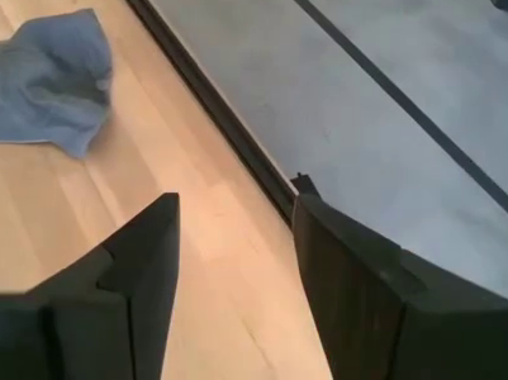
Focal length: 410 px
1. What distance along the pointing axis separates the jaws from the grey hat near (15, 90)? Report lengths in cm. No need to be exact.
32 centimeters
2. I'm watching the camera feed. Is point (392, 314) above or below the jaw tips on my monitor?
below
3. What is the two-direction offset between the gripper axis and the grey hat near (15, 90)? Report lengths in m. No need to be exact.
0.20 meters left; 0.03 meters down
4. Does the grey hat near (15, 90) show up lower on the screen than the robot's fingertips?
no
